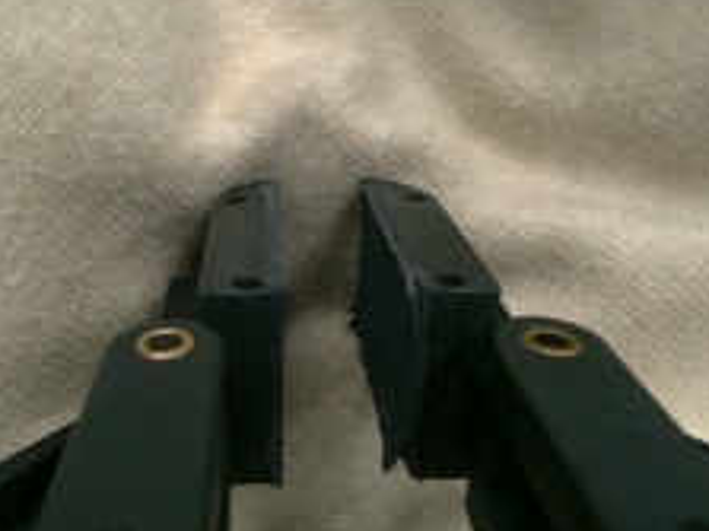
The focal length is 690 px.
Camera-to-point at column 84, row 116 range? 9.7 centimetres.
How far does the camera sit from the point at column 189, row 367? 7.0 centimetres.
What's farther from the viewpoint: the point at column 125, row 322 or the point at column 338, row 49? The point at column 338, row 49.
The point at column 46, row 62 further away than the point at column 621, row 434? Yes.
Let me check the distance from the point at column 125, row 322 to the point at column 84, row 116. 3.1 centimetres.
